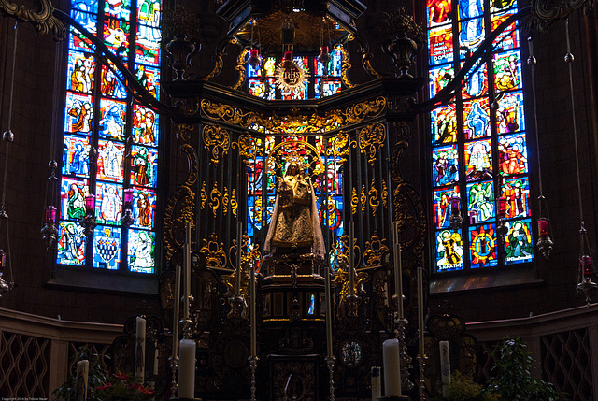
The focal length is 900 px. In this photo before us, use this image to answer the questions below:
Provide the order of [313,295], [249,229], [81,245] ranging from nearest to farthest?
[313,295] < [249,229] < [81,245]

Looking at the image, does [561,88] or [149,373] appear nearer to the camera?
[149,373]

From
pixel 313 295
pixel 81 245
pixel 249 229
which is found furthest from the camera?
pixel 81 245

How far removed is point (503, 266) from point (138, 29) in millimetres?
8123

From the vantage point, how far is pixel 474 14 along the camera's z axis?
55.9ft

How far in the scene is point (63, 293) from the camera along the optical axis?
14.8 m

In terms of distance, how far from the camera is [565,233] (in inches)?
564

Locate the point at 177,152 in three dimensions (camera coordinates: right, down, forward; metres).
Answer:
(-2.23, -0.87, 16.44)

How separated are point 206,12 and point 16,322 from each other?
694cm

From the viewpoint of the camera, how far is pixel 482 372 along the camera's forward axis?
13.9 m

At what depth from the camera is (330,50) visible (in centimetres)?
1203

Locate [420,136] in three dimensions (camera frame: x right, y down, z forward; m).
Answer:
(2.23, -1.17, 16.61)

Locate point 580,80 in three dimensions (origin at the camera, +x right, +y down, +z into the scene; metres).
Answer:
(4.51, -1.91, 14.40)

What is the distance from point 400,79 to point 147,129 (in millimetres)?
6608

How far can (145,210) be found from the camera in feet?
53.3

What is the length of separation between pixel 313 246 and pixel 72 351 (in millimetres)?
5671

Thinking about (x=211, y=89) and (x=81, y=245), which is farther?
(x=81, y=245)

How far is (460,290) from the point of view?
15.3 metres

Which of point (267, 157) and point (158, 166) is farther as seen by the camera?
point (158, 166)

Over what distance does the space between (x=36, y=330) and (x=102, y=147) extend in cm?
382

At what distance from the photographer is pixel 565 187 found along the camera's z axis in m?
14.5

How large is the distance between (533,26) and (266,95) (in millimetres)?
3675

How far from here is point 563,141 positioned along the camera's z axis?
14.7m
